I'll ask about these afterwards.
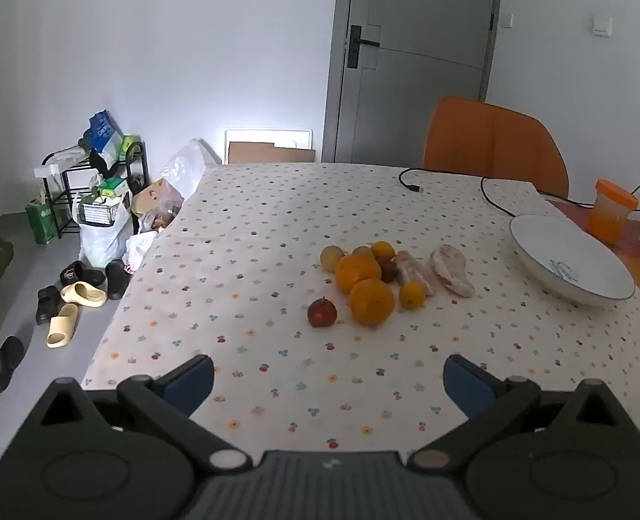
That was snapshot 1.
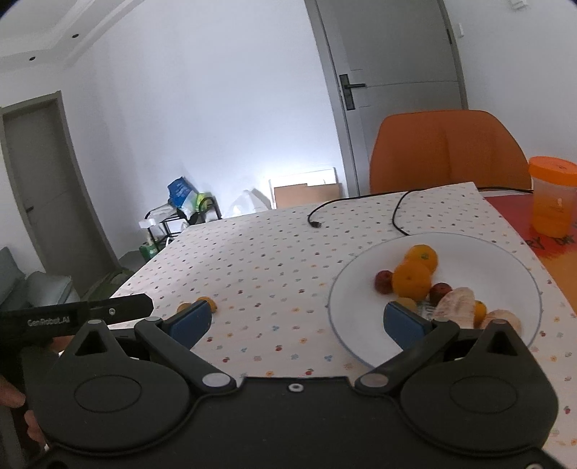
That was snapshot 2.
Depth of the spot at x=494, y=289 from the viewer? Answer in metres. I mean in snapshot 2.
The spot at x=494, y=289 sits about 0.217 m away.
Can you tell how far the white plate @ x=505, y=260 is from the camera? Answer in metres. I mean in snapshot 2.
Somewhere near 0.220 m.
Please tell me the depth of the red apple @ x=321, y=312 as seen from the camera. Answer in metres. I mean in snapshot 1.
Close to 0.288 m.
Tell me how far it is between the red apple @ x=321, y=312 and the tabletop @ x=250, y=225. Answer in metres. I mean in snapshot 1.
About 0.193 m apart.
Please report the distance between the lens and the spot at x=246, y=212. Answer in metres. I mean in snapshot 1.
Depth: 0.464 m.
